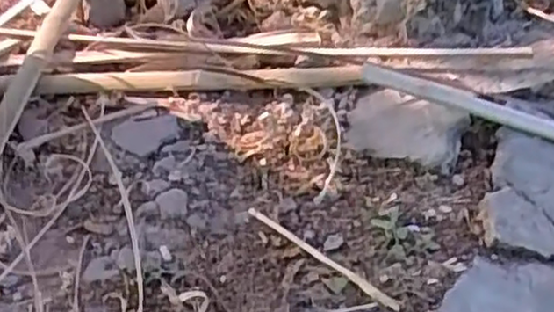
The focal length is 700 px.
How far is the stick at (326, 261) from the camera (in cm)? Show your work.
Opposite edges: (250, 208), (399, 310)
Physical span ≈ 20.4 cm
Span in pixels = √((399 - 250)² + (310 - 208)²) = 181 px
Depth = focal length · physical span / span in pixels = 700 · 20.4 / 181 = 78.9 cm
